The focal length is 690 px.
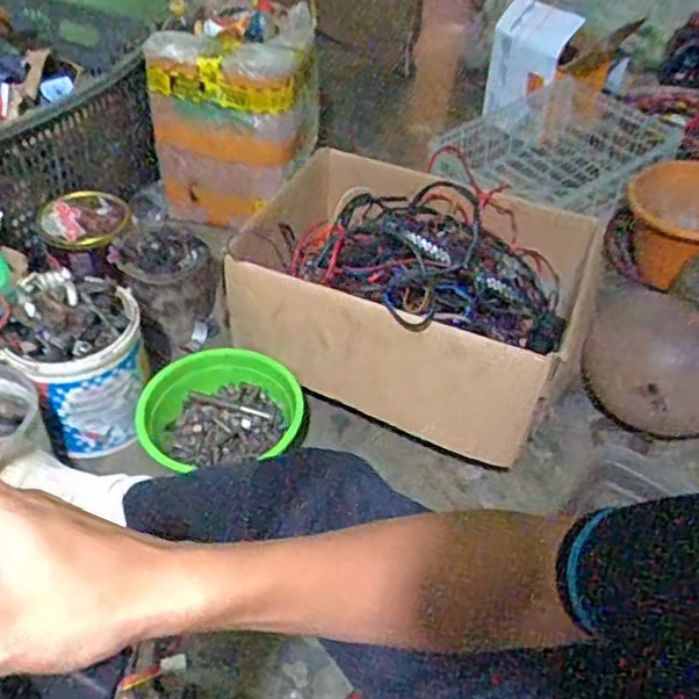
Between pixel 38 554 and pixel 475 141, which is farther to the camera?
pixel 475 141

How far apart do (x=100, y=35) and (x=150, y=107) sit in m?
0.141

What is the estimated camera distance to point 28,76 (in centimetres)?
118.2

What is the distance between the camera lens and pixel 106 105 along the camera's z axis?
1.242 m

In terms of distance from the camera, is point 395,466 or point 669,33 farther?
point 669,33

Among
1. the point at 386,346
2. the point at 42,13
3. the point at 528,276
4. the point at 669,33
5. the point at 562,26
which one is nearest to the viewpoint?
the point at 386,346

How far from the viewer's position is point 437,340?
2.904ft

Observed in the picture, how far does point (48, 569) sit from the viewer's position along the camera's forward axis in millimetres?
274

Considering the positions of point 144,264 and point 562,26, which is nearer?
point 144,264

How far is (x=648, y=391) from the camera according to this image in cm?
105.5

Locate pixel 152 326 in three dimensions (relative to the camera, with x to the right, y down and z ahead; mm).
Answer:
(-324, -37, 1137)

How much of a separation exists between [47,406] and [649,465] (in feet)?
2.711

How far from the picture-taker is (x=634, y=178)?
1226 millimetres

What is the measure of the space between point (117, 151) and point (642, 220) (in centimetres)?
96.0

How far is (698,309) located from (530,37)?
0.680 metres

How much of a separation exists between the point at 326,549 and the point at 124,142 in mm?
1133

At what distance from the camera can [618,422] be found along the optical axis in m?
1.056

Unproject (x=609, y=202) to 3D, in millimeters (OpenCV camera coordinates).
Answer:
(483, -274, 1286)

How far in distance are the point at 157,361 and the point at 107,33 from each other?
0.589 m

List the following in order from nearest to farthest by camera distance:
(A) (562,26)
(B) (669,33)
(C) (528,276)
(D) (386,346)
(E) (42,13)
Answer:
(D) (386,346)
(C) (528,276)
(E) (42,13)
(A) (562,26)
(B) (669,33)

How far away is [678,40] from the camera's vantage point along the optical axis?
62.77 inches

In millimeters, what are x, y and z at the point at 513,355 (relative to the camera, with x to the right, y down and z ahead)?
(205, 8, 860)

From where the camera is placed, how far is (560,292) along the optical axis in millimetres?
1048
